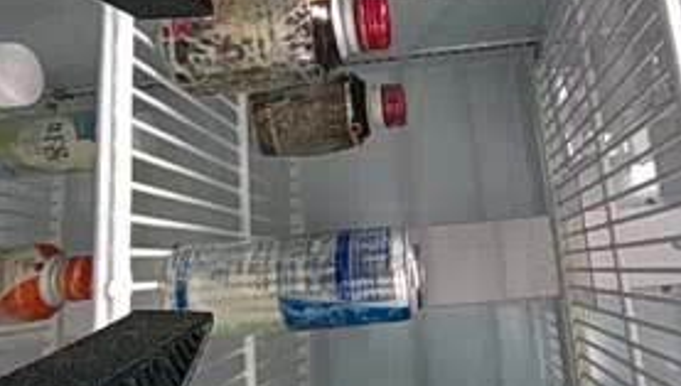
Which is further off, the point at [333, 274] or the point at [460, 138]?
The point at [460, 138]
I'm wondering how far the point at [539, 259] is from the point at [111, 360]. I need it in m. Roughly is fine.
0.49 metres
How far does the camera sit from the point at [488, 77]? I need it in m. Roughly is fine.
0.59 metres
